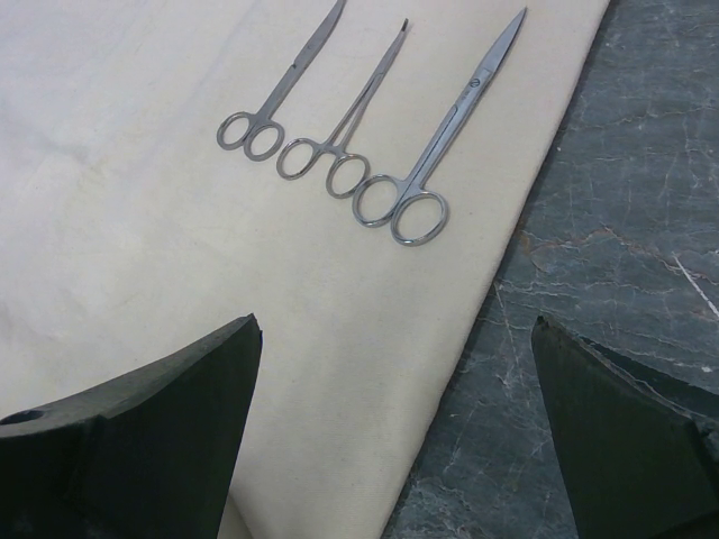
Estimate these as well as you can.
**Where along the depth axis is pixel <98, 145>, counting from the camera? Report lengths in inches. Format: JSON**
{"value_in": 14.5}

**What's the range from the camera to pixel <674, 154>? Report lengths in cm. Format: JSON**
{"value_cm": 21.5}

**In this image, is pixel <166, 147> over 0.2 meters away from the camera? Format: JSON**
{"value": true}

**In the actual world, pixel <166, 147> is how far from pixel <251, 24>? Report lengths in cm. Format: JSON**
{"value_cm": 11.2}

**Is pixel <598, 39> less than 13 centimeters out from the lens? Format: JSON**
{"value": false}

